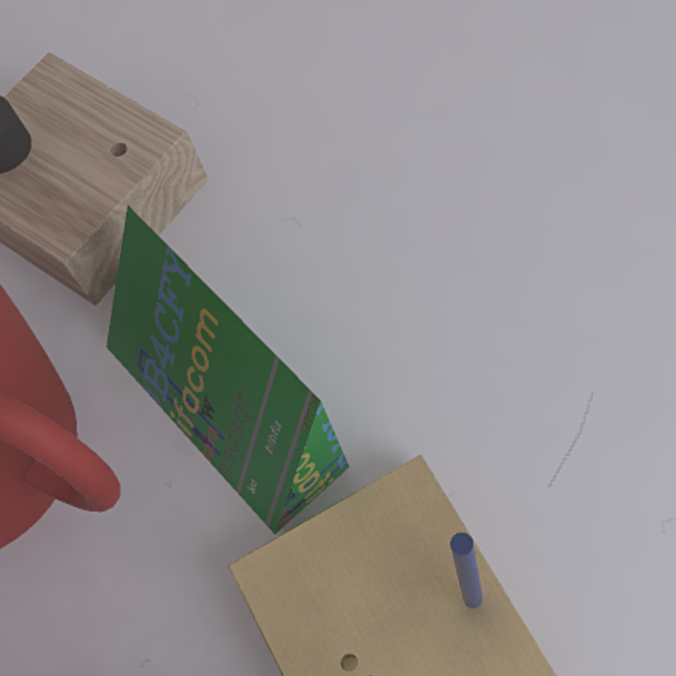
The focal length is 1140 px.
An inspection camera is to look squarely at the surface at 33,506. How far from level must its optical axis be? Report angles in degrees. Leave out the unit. 7
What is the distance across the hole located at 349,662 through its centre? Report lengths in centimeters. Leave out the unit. 0.5
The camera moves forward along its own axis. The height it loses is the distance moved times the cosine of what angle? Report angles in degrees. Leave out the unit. 27
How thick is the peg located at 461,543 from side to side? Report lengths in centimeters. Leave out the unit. 0.6
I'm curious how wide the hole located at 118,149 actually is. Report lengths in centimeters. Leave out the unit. 0.6
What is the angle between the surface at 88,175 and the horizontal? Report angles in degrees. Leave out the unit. 0
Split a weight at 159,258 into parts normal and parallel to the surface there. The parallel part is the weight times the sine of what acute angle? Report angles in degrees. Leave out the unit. 61
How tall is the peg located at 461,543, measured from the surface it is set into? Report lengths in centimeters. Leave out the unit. 5.6
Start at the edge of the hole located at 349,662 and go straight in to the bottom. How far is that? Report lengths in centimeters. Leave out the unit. 0.5
